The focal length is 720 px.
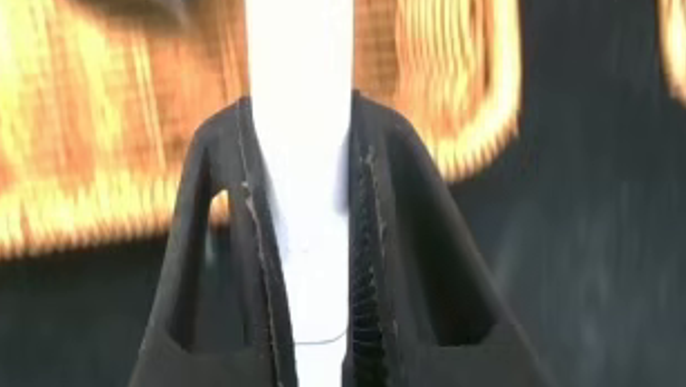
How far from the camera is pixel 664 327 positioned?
32.1 cm

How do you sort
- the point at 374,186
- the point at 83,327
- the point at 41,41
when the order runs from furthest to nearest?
1. the point at 83,327
2. the point at 41,41
3. the point at 374,186

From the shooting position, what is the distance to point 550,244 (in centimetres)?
29.9

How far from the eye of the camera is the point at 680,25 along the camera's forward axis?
29.8 cm

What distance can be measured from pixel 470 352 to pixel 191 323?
0.032 metres

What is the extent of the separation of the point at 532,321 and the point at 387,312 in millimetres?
227

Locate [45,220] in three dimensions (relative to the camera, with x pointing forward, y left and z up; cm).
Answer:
(17.3, 7.5, -0.7)

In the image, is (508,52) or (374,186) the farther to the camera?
(508,52)

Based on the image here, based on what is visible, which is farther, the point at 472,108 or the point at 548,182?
the point at 548,182

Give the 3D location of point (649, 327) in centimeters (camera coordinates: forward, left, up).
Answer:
(31.8, -12.3, -5.4)

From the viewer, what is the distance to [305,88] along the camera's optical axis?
103 mm

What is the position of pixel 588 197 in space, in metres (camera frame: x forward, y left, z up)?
(0.303, -0.096, -0.001)

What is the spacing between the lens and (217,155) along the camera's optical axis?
0.106m

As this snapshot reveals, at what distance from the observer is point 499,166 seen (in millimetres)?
288

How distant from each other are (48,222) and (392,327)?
119mm

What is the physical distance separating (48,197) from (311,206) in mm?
147

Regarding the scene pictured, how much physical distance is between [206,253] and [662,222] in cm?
26.6

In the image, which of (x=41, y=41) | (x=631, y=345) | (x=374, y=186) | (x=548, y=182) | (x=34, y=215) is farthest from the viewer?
(x=631, y=345)

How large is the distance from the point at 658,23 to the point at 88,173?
0.755ft

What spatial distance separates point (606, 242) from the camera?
30.8 cm

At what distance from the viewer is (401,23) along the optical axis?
25.3 centimetres

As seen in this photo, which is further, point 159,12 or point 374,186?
point 159,12

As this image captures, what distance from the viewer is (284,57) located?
0.101 metres
